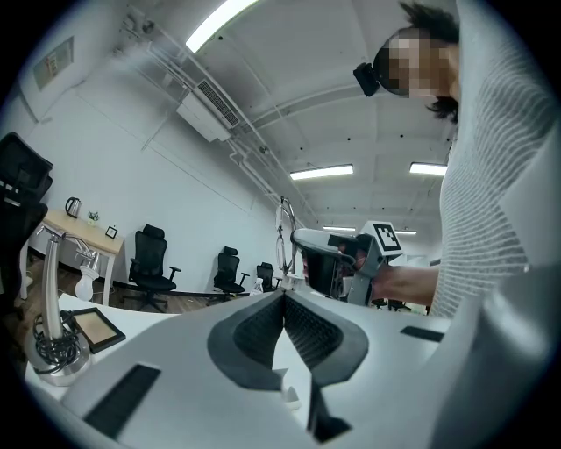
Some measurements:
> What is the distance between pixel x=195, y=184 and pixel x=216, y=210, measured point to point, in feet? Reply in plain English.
~2.1ft
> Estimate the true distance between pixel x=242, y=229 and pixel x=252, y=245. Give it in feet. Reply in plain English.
My estimate is 1.8ft.
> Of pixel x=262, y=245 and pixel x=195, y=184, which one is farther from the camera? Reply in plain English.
Pixel x=262, y=245 is further away.
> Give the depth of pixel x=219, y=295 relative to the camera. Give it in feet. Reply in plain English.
Approximately 8.1ft.
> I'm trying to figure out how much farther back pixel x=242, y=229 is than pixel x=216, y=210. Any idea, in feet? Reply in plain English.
1.9ft behind.
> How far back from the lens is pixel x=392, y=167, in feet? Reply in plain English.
Close to 7.8ft.
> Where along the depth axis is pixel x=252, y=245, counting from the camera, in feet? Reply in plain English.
It's roughly 11.0ft from the lens.
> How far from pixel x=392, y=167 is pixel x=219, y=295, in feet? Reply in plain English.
Estimated: 15.7ft.
